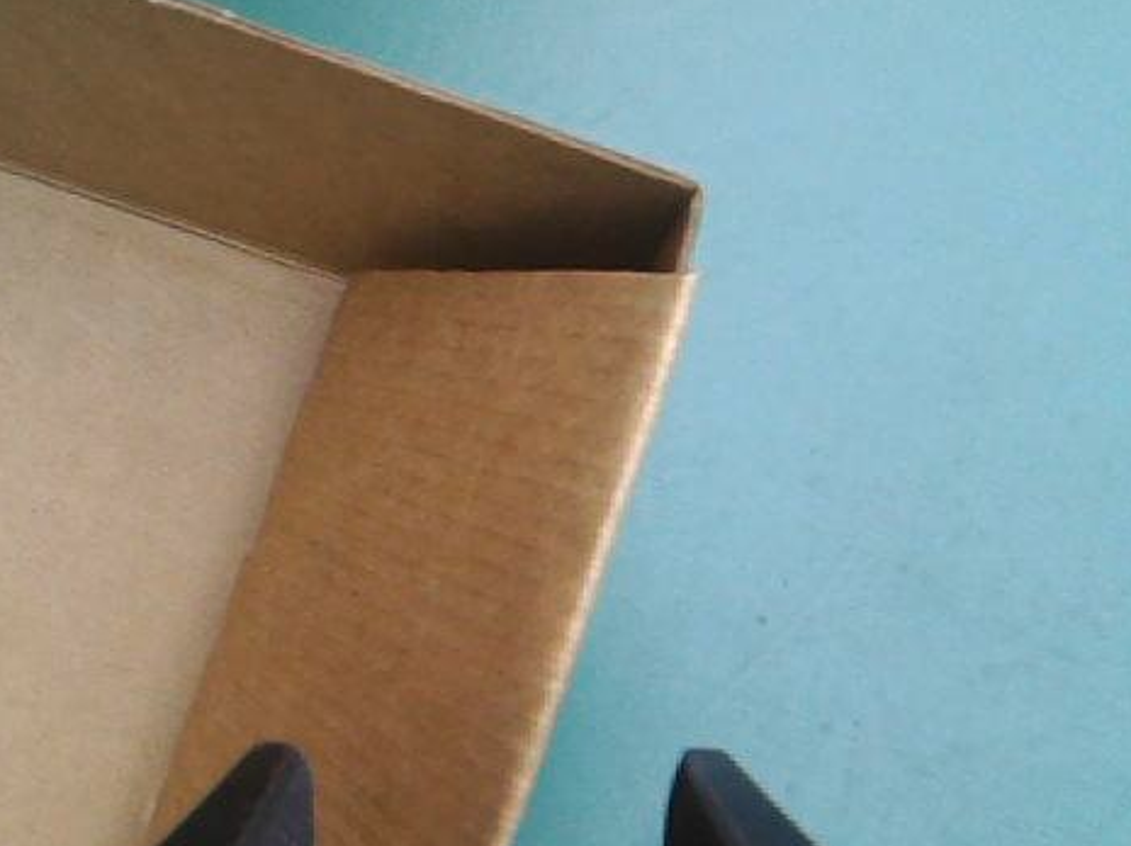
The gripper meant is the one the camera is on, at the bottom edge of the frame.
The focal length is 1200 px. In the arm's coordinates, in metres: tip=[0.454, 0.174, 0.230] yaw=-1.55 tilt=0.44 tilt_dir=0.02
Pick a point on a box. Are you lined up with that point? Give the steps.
Box: pixel (183, 378)
Spot straight below the gripper: (487, 803)
Error right in the image ≈ -0.065 m
Error up in the image ≈ 0.070 m
Image right, in the arm's axes = (cos(yaw), sin(yaw)) = (cos(-1.55), sin(-1.55)) = (0.021, -1.000)
Image up, in the arm's axes = (-sin(yaw), cos(yaw)) = (1.000, 0.021)
Move = error right × image right + error up × image up = -0.065 × (0.021, -1.000) + 0.070 × (1.000, 0.021) = (0.069, 0.066) m
Target = tip + move = (0.454, 0.174) + (0.069, 0.066) = (0.523, 0.240) m
Length of the move = √(0.069² + 0.066²) = 0.095 m
Lined up (within 0.02 m)? 0.095 ≥ 0.02, so no
